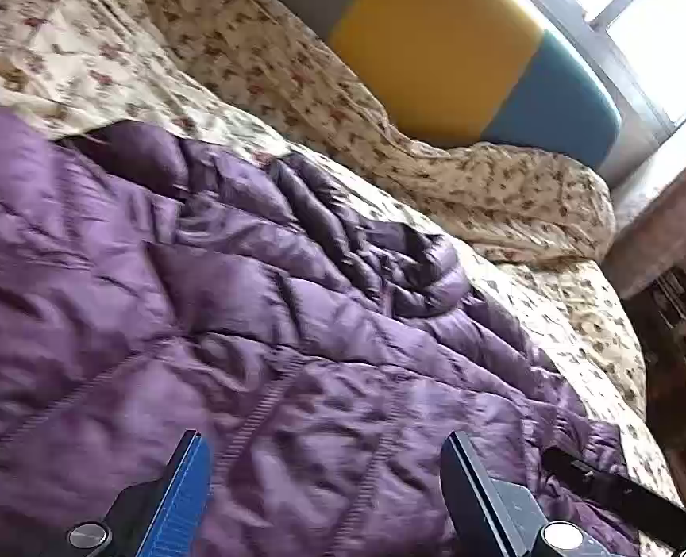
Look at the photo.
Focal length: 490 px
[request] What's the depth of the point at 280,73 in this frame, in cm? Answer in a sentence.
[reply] From where the picture was taken, the point at 280,73 is about 75.3 cm away.
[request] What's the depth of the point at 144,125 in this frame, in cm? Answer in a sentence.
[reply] From where the picture was taken, the point at 144,125 is about 22.8 cm away.
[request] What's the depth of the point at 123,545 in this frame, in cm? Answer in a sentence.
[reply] From where the picture was taken, the point at 123,545 is about 6.7 cm away.
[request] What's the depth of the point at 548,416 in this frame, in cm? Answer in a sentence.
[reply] From where the picture was taken, the point at 548,416 is about 32.4 cm away.
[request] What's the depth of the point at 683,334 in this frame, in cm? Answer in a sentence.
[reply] From where the picture was taken, the point at 683,334 is about 149.1 cm away.
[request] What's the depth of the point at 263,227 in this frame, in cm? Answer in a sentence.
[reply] From where the picture was taken, the point at 263,227 is about 25.5 cm away.
